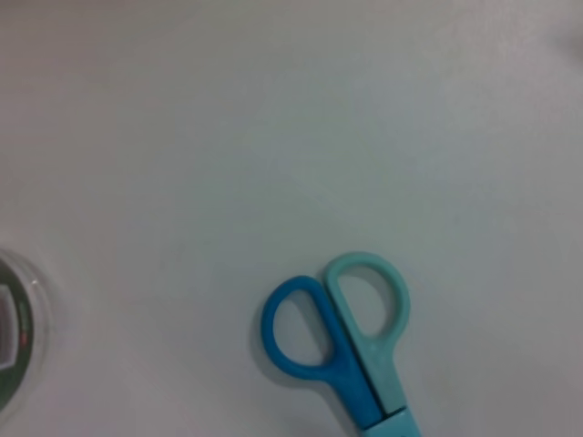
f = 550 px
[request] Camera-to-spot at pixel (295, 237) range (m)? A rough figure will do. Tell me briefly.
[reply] Approximately 0.20 metres.
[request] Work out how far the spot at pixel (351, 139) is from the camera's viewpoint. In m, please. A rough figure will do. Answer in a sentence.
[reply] The depth is 0.21 metres.
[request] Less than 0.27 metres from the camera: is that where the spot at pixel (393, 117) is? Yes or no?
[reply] yes
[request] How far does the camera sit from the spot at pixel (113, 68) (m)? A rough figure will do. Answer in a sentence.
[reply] It's about 0.20 metres away.
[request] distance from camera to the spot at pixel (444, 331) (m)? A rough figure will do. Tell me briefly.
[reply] 0.20 metres, roughly.
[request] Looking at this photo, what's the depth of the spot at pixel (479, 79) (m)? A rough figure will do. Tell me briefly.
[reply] Around 0.21 metres.
